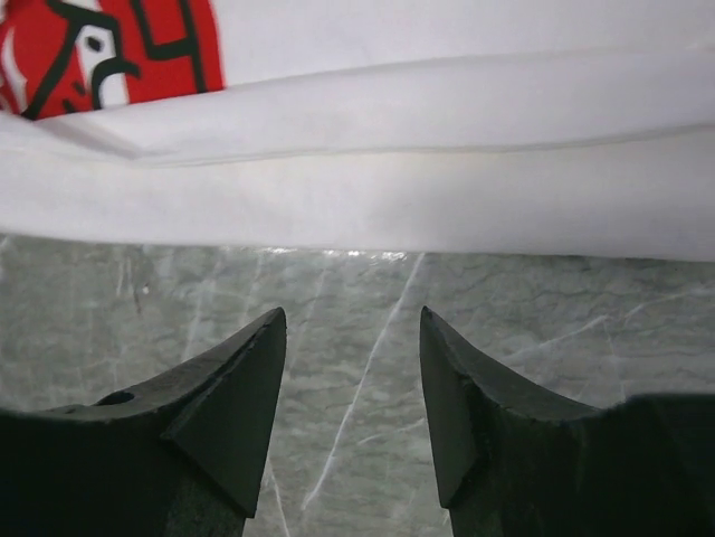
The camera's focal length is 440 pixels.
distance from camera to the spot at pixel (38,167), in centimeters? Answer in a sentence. From where the picture was taken, the spot at pixel (38,167) is about 23.5 centimeters away.
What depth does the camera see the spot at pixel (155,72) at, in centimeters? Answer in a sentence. The distance from the camera to the spot at pixel (155,72) is 20.7 centimeters.
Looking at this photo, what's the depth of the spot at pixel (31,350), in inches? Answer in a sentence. The spot at pixel (31,350) is at a depth of 12.3 inches.
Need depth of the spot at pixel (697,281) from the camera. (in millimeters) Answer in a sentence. The z-distance from the camera to the spot at pixel (697,281) is 176 millimeters.
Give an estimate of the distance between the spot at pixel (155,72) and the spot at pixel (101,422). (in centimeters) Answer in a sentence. As the crow flies, the spot at pixel (155,72) to the spot at pixel (101,422) is 20.5 centimeters.
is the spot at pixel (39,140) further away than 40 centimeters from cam No.
